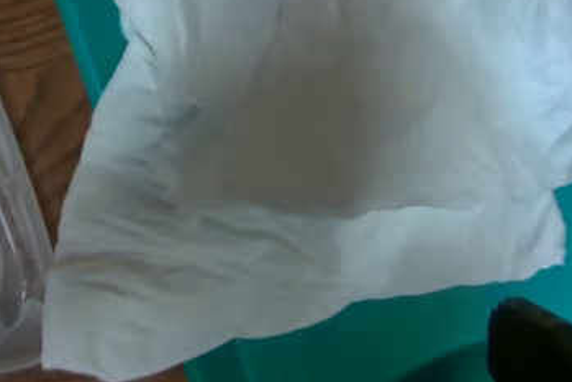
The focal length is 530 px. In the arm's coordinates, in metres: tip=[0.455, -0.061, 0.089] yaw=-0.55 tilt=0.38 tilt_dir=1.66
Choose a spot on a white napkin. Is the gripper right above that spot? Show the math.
White napkin: pixel (361, 207)
Going straight down, the gripper lands at: (296, 190)
Error right in the picture ≈ 0.021 m
Error up in the picture ≈ 0.002 m
Picture right, in the arm's axes = (cos(yaw), sin(yaw)) = (cos(-0.55), sin(-0.55)) = (0.853, -0.523)
Picture up, in the arm's axes = (-sin(yaw), cos(yaw)) = (0.523, 0.853)
Move = error right × picture right + error up × picture up = 0.021 × (0.853, -0.523) + 0.002 × (0.523, 0.853) = (0.019, -0.009) m
Target = tip + move = (0.455, -0.061) + (0.019, -0.009) = (0.474, -0.070) m
Distance to move = √(0.019² + (-0.009)²) = 0.021 m
Lined up (within 0.02 m)? 0.021 ≥ 0.02, so no
